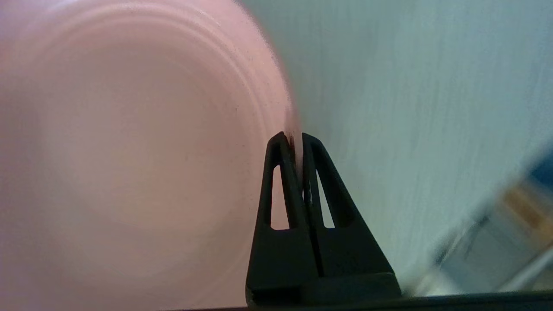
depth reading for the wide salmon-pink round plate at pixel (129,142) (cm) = 15.1
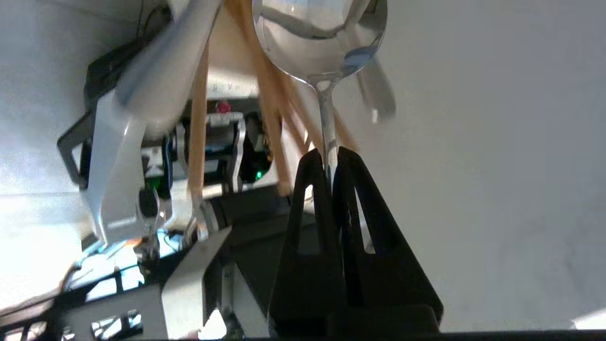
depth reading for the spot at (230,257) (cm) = 41.5
